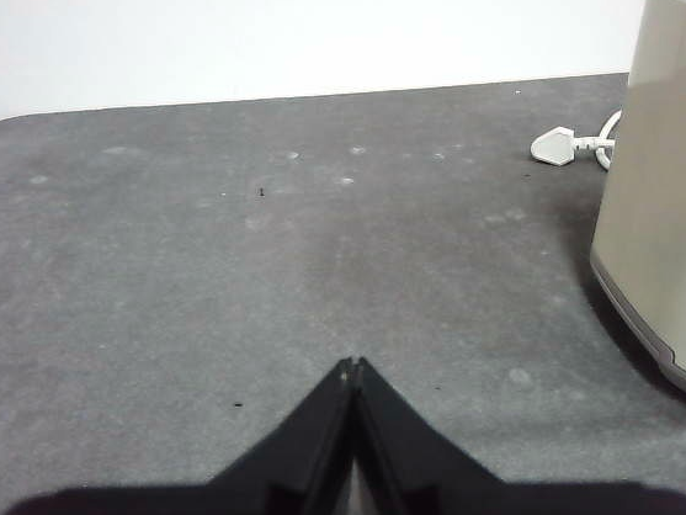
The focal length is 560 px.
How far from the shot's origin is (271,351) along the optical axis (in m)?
0.312

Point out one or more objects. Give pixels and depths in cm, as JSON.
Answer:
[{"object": "white plug", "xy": [559, 147], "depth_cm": 50.3}]

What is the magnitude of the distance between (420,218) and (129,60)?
461 millimetres

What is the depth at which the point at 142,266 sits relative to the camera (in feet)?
1.293

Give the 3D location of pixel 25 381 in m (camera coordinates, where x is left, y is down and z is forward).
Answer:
(0.170, 0.066, 0.303)

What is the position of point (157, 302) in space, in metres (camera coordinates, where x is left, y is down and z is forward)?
(0.118, 0.029, 0.357)

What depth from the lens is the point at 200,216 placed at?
0.454 meters

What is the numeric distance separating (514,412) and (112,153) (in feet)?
1.591

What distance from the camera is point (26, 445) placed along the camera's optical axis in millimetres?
266

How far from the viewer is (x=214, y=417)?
0.899ft

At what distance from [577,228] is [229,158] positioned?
330 mm

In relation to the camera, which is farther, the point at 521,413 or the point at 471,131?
the point at 471,131

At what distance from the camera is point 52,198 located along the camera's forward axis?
0.496 meters

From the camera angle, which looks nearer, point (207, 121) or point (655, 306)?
point (655, 306)

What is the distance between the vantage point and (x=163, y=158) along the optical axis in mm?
567

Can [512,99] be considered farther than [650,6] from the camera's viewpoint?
Yes

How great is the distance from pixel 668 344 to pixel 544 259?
4.92 inches

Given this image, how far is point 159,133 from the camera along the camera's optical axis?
24.81 inches
